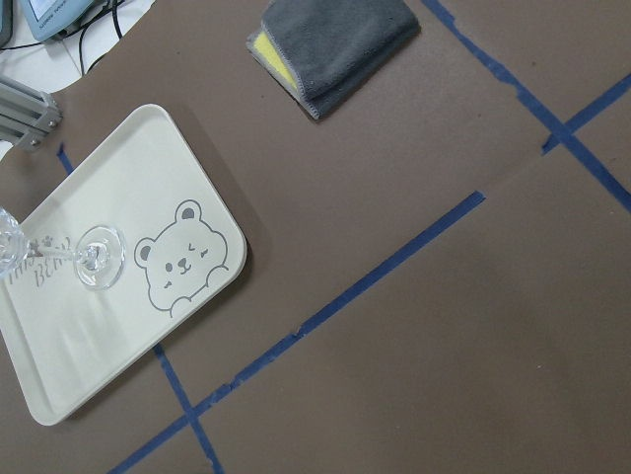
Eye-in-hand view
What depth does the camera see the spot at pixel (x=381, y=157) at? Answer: 390 millimetres
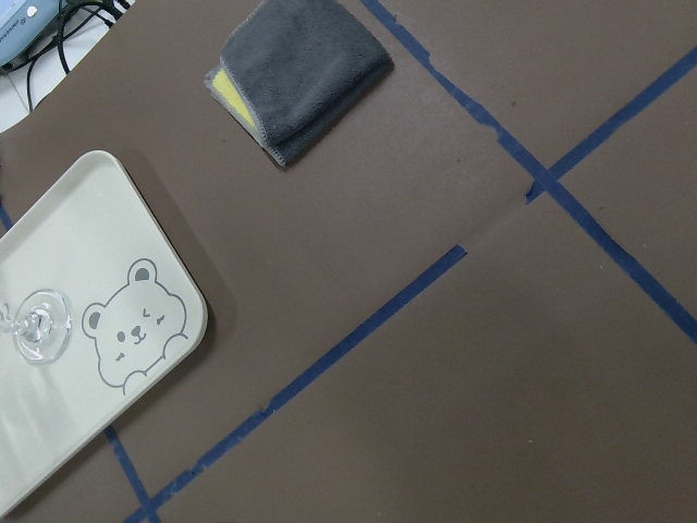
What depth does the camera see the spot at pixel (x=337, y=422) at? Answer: 364 millimetres
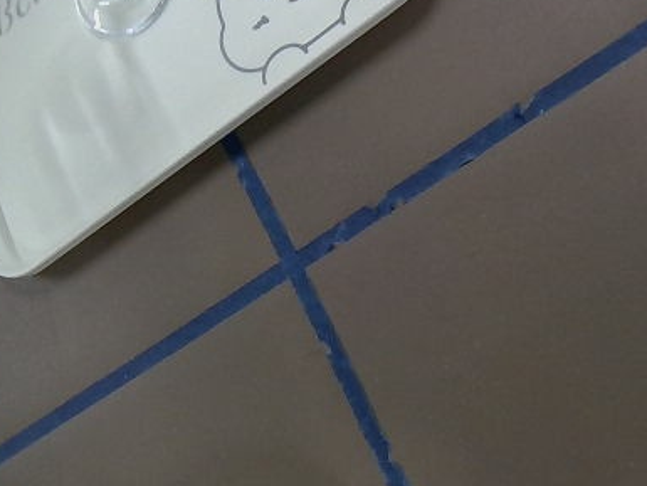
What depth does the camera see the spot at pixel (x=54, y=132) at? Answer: 457 millimetres
